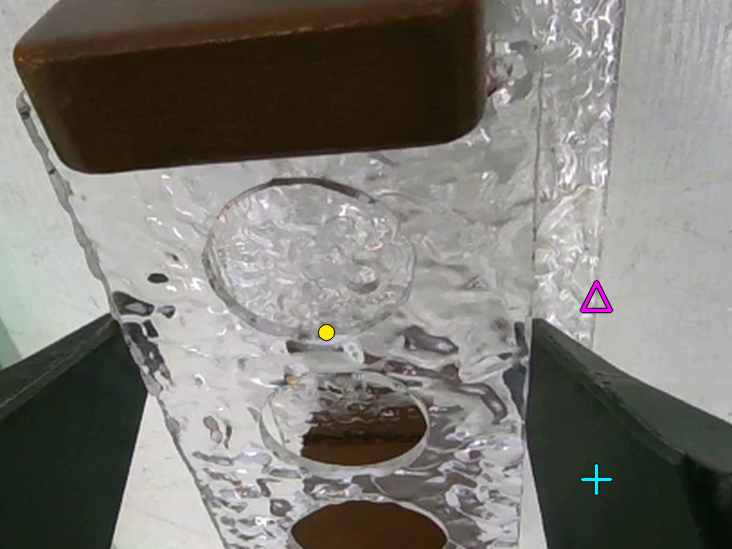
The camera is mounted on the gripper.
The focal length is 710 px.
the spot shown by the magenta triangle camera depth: 211mm
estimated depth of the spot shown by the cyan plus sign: 102mm
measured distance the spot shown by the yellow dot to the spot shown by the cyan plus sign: 50mm
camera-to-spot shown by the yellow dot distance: 125mm
